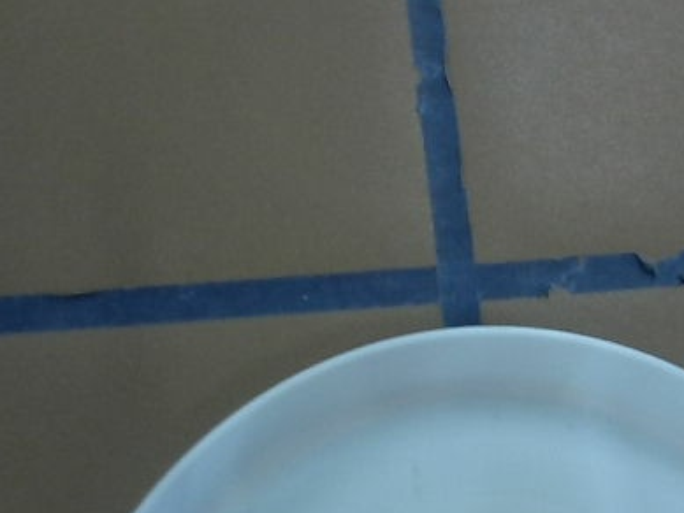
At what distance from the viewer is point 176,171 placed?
219mm

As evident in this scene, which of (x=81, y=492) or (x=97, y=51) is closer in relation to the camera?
(x=81, y=492)

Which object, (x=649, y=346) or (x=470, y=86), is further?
(x=470, y=86)

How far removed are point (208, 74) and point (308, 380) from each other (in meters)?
0.095

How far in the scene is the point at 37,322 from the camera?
208 millimetres

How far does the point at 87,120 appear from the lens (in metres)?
0.225

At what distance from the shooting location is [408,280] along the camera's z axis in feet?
0.677

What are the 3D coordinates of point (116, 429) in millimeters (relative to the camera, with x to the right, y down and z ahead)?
(-54, 42, 198)

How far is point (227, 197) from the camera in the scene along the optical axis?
21.6cm

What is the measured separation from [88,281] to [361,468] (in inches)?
3.29

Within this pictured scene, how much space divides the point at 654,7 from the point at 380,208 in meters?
0.099

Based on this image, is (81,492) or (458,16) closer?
(81,492)

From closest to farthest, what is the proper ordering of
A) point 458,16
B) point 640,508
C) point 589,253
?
point 640,508, point 589,253, point 458,16

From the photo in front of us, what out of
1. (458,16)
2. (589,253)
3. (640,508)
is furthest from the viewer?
(458,16)

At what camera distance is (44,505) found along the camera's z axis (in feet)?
0.633

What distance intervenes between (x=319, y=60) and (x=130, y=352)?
93 millimetres

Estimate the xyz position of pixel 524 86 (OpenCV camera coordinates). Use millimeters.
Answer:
(50, -46, 222)

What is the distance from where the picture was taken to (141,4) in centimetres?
23.6

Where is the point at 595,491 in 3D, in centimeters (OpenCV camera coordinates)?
(5.9, 5.5, 18.3)

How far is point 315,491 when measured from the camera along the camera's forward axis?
18.3 cm

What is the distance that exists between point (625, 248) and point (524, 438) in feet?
0.189

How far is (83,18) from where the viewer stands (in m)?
0.236

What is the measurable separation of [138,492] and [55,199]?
0.079 meters
